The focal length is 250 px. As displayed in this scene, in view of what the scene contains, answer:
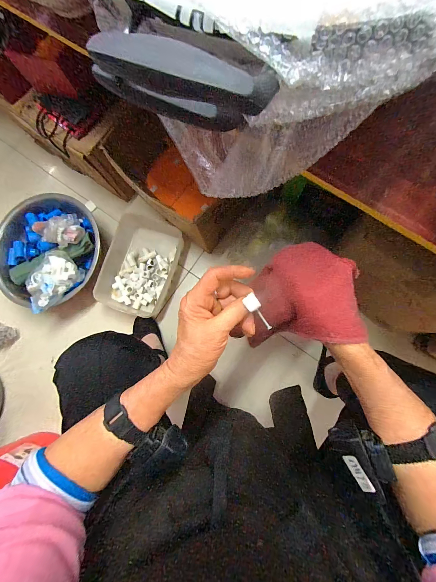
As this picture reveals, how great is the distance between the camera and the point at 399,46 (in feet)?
0.429

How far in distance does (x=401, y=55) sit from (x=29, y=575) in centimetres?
41.4

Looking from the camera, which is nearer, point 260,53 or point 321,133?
point 260,53

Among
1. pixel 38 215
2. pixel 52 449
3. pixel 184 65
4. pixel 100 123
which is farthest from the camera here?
pixel 38 215

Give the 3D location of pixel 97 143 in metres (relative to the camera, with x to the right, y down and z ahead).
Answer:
(-0.301, -0.368, 0.621)

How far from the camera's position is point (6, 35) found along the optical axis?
1.799ft

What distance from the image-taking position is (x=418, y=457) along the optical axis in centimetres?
23.0

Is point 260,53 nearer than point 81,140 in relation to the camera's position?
Yes

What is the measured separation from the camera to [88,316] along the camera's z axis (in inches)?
32.53

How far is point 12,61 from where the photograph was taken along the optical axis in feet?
1.889

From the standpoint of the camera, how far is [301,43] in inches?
5.43

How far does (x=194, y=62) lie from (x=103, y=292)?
2.451ft

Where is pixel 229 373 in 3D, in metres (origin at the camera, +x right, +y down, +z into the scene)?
(0.035, 0.249, 0.752)

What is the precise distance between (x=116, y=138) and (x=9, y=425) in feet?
3.131

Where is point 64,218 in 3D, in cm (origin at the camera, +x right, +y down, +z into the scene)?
(-43.8, -20.7, 71.1)

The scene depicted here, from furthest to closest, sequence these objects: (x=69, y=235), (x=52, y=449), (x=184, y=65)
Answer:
(x=69, y=235), (x=52, y=449), (x=184, y=65)

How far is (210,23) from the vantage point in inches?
5.51

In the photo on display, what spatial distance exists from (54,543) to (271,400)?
47.5 cm

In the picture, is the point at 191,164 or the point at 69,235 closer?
the point at 191,164

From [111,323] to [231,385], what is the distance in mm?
445

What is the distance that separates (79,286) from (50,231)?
0.559 feet

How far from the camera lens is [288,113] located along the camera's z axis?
17.4 cm

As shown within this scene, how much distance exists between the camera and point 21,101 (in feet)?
2.119
